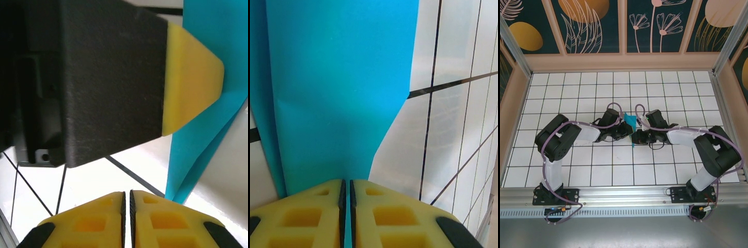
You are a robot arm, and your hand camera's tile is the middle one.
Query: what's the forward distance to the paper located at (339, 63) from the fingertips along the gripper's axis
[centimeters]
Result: About 1.2 cm.
